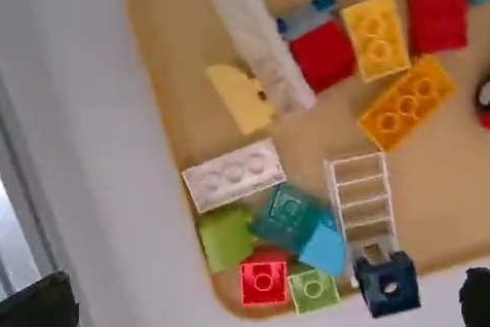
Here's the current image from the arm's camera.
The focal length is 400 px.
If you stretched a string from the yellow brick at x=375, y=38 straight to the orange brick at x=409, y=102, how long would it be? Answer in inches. It's about 1.9 inches.
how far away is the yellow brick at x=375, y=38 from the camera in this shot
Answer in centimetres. 25.4 centimetres or so.
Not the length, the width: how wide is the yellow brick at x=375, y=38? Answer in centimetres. It measures about 3.3 centimetres.
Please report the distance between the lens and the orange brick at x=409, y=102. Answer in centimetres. 26.7 centimetres or so.
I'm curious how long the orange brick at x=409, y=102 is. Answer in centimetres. Somewhere around 6.6 centimetres.
